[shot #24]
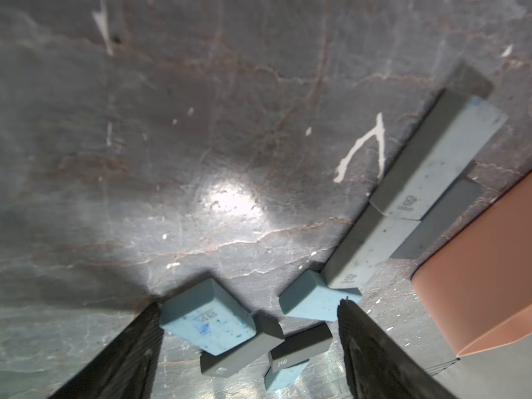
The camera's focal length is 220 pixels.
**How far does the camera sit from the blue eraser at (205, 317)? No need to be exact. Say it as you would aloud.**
Nine centimetres

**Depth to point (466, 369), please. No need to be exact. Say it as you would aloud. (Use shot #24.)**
Sixty-four centimetres

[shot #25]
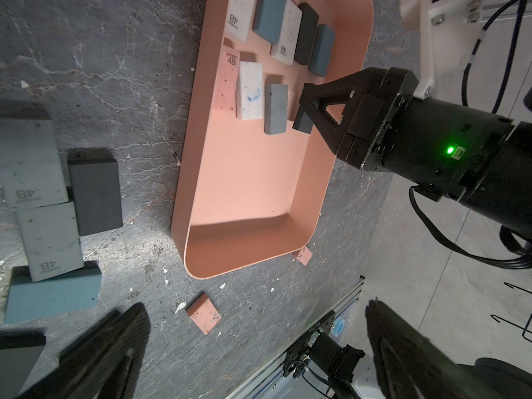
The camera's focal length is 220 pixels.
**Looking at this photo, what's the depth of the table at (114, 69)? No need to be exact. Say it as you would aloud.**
Thirteen centimetres

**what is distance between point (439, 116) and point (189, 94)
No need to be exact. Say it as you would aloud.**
Seventeen centimetres

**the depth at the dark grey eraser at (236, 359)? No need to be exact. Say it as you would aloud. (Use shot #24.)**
Thirteen centimetres

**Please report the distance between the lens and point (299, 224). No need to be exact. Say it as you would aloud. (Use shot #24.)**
Nine centimetres

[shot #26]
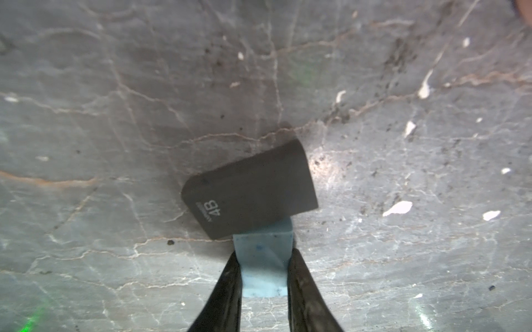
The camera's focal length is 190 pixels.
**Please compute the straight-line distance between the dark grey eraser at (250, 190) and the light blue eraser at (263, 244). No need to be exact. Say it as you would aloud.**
Three centimetres

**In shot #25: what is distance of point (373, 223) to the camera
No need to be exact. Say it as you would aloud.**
Sixty-four centimetres

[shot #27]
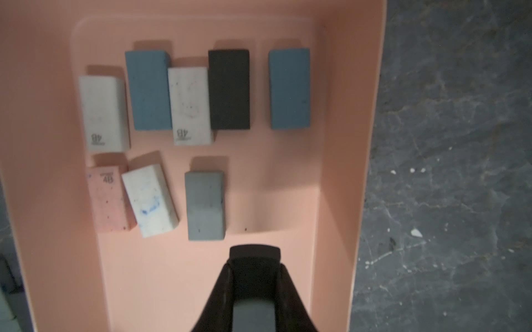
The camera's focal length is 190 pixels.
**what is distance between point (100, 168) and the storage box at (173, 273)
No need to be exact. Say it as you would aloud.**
Nine centimetres

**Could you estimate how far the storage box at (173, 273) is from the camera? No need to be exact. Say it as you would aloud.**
Fifteen centimetres

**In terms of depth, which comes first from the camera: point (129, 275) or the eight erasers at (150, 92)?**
The eight erasers at (150, 92)

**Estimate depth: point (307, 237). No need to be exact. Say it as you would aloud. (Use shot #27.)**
Fourteen centimetres

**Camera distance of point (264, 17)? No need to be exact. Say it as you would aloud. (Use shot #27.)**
Twelve centimetres

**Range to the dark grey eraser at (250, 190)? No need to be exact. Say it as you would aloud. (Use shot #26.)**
Six centimetres

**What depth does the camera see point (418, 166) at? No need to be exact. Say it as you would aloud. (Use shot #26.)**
Seven centimetres

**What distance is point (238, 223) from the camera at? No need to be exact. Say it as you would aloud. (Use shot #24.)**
Eight centimetres

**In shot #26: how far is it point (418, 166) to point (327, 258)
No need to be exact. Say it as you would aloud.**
Six centimetres

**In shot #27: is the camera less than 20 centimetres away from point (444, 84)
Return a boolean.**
True

